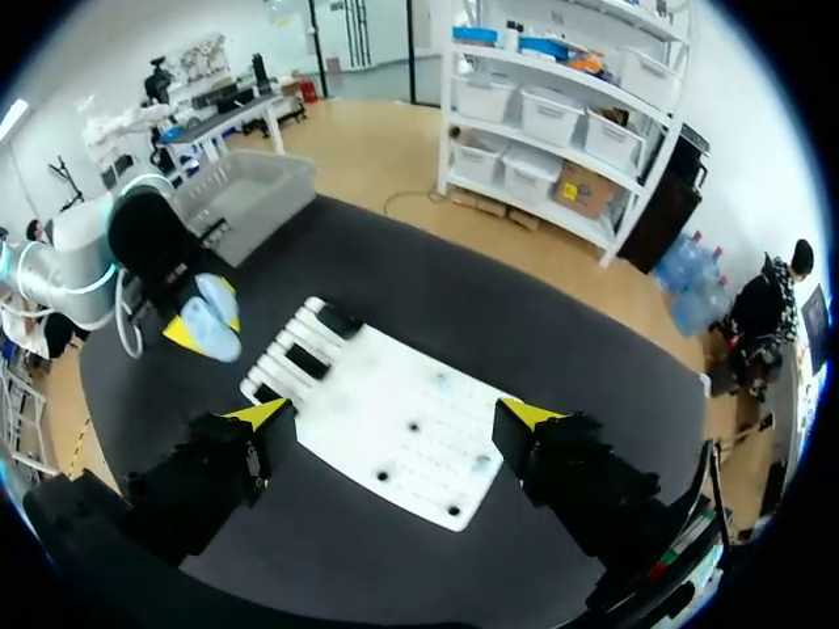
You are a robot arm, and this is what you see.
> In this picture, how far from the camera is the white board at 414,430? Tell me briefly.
Estimated at 0.261 m.
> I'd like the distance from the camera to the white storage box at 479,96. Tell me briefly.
Estimated at 1.035 m.
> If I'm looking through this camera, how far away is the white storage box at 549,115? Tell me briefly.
Approximately 0.902 m.
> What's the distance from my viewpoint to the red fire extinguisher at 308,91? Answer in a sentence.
Its depth is about 3.092 m.
